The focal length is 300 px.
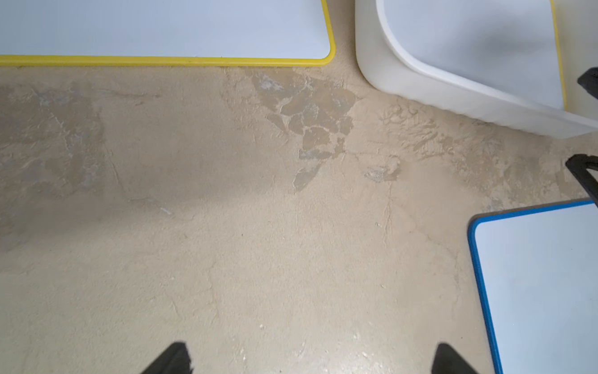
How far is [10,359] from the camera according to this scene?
0.197 metres

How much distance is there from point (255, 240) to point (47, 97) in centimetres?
17.9

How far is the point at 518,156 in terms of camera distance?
0.361 metres

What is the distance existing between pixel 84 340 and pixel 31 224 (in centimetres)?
8.1

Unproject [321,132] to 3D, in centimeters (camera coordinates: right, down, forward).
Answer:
(2.2, -4.9, 28.7)

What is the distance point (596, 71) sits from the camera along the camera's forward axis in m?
0.219

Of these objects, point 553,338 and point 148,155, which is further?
point 553,338

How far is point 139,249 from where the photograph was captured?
0.228m

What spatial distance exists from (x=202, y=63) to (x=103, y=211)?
0.135 metres

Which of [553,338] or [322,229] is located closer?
[322,229]

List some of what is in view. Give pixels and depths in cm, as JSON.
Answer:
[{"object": "yellow-rimmed whiteboard", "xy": [471, 20], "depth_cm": 36.9}, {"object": "storage box", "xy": [455, 101], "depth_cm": 30.0}]

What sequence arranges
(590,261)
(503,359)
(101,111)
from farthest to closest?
1. (590,261)
2. (503,359)
3. (101,111)

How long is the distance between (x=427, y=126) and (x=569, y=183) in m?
0.232

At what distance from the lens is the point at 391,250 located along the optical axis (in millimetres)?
286

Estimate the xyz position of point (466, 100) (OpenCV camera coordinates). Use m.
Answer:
(0.169, -0.082, 0.296)

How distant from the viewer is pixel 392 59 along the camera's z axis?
25.9cm

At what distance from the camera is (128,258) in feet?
0.738

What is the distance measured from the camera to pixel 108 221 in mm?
226
